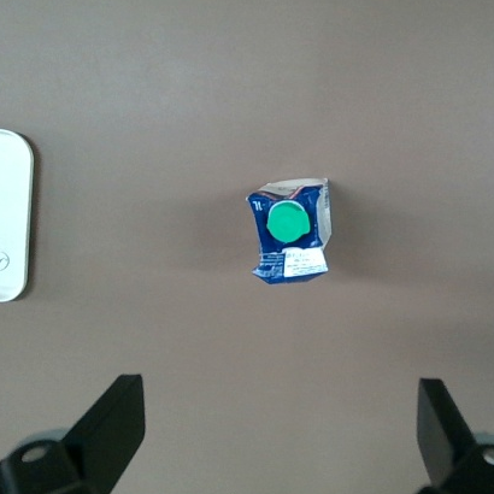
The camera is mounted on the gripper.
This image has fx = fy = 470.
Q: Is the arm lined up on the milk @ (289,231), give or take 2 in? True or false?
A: true
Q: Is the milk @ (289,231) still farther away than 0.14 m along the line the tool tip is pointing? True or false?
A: true
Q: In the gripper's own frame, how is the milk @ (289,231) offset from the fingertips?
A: left by 0.3 in, up by 1.0 in and forward by 8.5 in
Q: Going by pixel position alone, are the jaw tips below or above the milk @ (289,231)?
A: below
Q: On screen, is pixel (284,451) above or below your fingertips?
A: below
